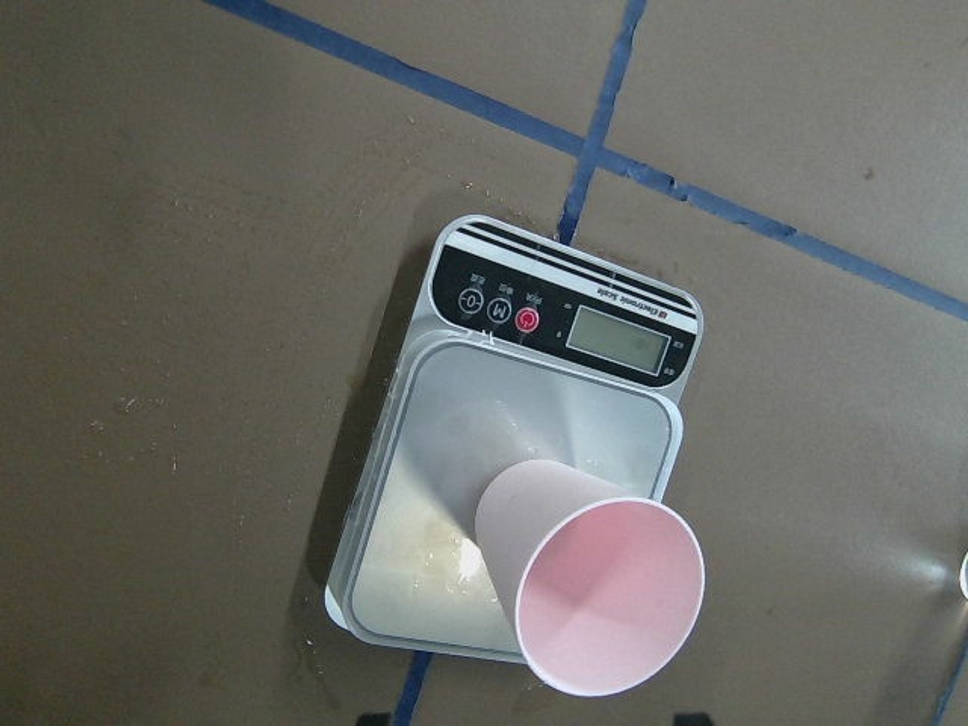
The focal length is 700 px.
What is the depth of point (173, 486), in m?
0.323
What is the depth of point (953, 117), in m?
0.411
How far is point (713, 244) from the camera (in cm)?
38.0
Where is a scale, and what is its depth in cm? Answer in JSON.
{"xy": [546, 351], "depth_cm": 34.3}
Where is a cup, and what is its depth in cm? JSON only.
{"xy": [596, 573], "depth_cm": 31.1}
